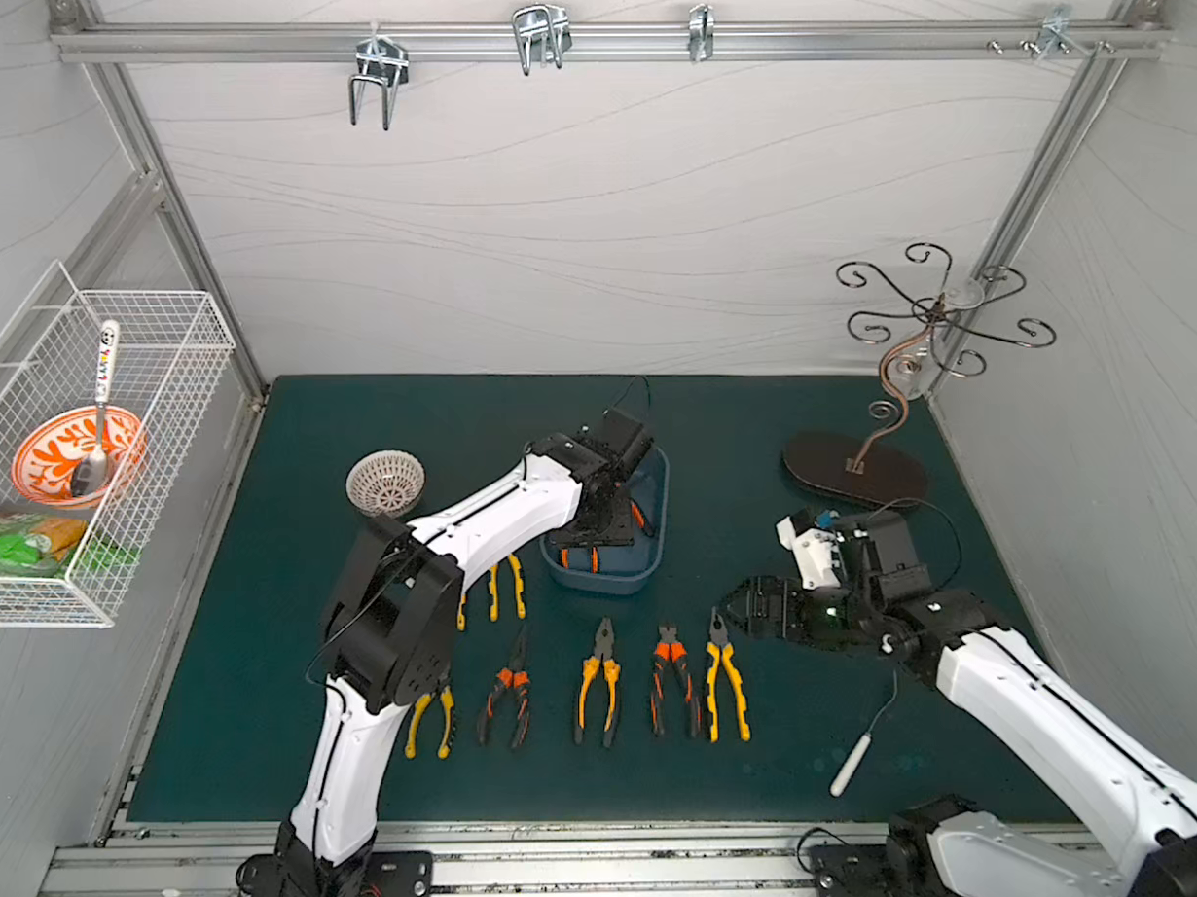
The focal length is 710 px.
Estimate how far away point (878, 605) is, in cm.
64.1
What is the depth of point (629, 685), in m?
0.89
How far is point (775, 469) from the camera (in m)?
1.15
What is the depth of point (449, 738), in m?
0.84
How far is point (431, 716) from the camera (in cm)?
87.1
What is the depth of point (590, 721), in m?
0.85
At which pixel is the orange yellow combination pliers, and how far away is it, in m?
(603, 657), 0.908 m
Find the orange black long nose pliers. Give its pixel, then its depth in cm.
(507, 679), 88.8 cm
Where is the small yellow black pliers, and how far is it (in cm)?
(719, 650), 91.4 cm
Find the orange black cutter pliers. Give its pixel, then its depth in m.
(670, 651), 0.914 m
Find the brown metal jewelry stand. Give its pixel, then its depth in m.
(824, 462), 1.110 m
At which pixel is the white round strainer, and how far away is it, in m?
(386, 484), 1.082 m
